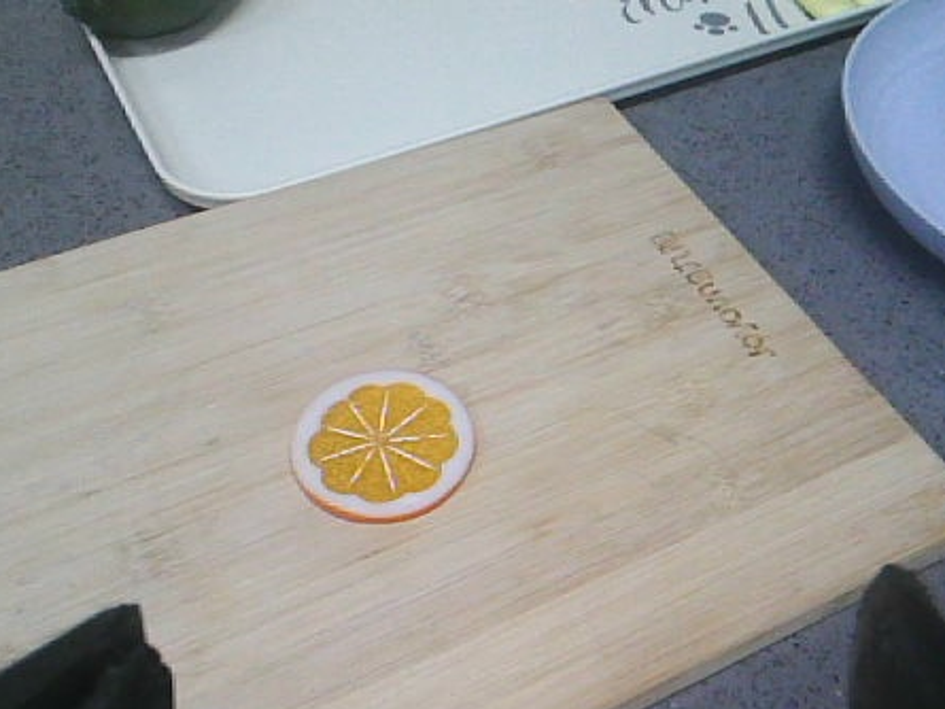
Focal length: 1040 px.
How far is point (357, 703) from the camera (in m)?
0.281
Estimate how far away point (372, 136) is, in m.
0.442
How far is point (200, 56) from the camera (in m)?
0.475
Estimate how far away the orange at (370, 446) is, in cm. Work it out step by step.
Physical size ≈ 5.6 cm
Opposite edges: (291, 446), (472, 446)
Size in pixels = 472 - 291 = 181 px
Depth = focal length × physical size / size in pixels = 1040 × 5.6 / 181 = 32.2 cm
